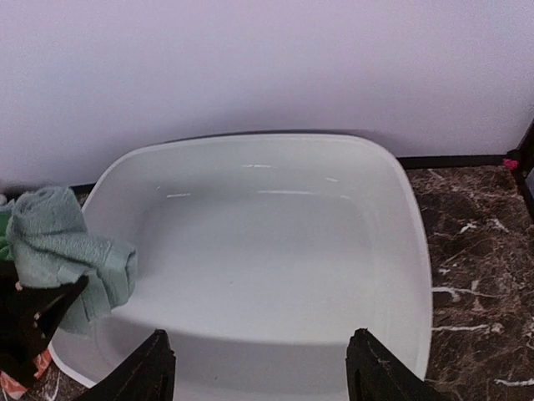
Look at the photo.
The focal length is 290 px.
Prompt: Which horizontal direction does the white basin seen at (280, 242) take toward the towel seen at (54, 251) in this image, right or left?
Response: left

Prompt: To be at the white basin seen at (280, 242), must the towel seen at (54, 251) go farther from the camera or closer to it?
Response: farther

